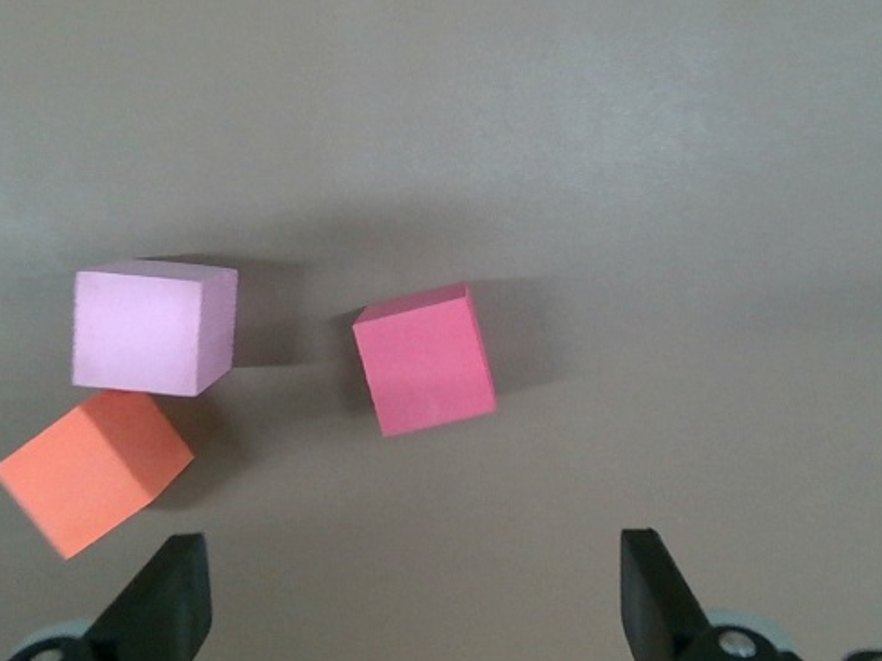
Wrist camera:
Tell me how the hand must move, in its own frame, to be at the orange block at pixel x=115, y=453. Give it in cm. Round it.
17 centimetres to the left, 5 centimetres down, 19 centimetres forward
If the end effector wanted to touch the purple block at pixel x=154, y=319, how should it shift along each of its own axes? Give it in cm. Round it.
14 centimetres to the left, 2 centimetres up, 19 centimetres forward
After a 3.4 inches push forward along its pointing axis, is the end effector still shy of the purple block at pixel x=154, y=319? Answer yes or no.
yes
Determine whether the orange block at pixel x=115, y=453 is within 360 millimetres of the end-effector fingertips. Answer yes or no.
yes
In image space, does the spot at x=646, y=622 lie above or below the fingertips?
below
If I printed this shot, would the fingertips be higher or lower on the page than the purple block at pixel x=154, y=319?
lower
